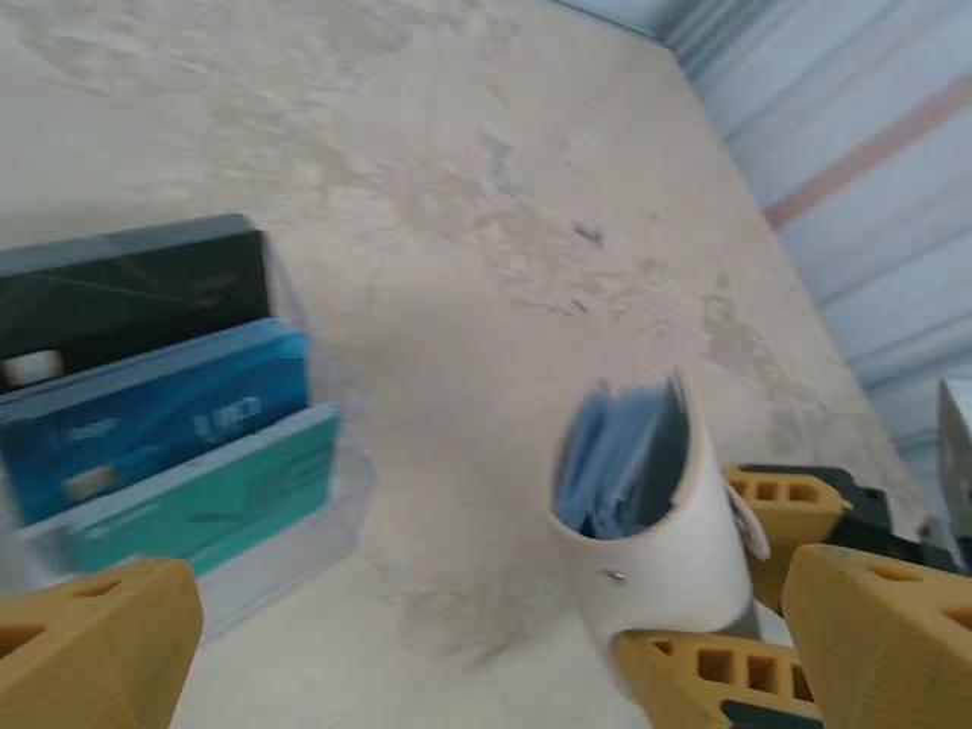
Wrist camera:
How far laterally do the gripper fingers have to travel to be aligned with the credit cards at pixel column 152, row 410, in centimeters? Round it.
Left by 10 cm.
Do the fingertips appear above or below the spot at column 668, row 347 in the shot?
Below.
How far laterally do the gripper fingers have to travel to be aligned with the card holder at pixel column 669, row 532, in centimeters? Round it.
Right by 4 cm.
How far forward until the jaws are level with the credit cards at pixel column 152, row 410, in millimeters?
Approximately 83 mm.
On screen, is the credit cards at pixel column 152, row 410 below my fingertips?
No.
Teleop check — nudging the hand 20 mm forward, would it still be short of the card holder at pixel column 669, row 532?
Yes.
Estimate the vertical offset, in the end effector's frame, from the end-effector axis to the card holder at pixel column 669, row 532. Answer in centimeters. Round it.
Down by 3 cm.
